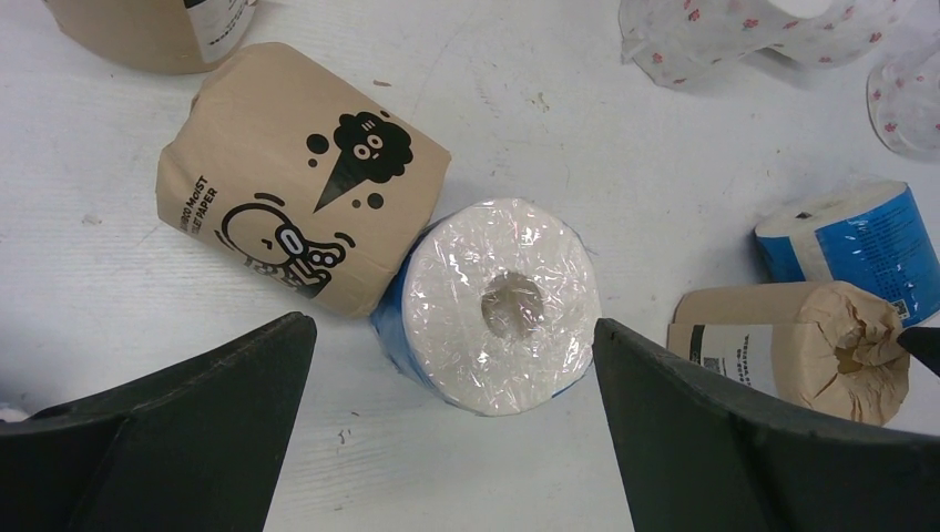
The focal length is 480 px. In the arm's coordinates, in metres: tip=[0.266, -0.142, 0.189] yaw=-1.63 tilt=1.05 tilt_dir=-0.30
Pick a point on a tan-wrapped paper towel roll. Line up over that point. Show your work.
Tan-wrapped paper towel roll: pixel (797, 338)
Where the gripper would land: (357, 326)
Gap right in the picture ~ 0.259 m
Gap up in the picture ~ -0.006 m
Picture right, in the arm's axes = (cos(yaw), sin(yaw)) = (cos(-1.63), sin(-1.63)) = (-0.059, -0.998)
Picture up, in the arm's axes = (-sin(yaw), cos(yaw)) = (0.998, -0.059)
Move = gap right * picture right + gap up * picture up = 0.259 * (-0.059, -0.998) + (-0.006) * (0.998, -0.059) = (-0.021, -0.258) m
Target = tip + move = (0.266, -0.142) + (-0.021, -0.258) = (0.245, -0.400) m
Distance to move = sqrt((-0.021)**2 + (-0.258)**2) = 0.259 m
Lined up already (within 0.02 m)? 0.259 >= 0.02, so no
